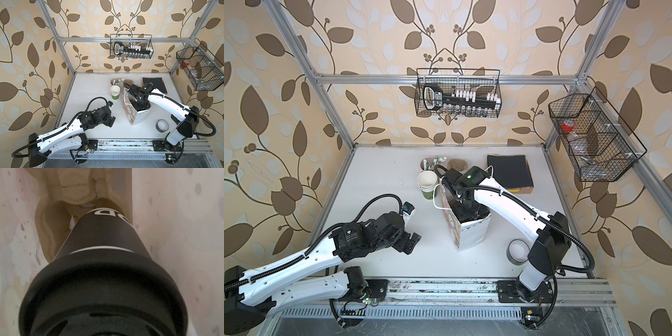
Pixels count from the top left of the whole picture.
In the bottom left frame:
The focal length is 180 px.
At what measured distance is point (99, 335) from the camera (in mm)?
64

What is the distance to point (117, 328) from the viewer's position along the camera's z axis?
0.065 m

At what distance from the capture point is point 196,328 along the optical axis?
8.32 inches

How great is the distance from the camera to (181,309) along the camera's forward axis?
0.083m

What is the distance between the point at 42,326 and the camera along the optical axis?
62mm

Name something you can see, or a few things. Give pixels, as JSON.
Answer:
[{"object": "black cup", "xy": [102, 237]}]
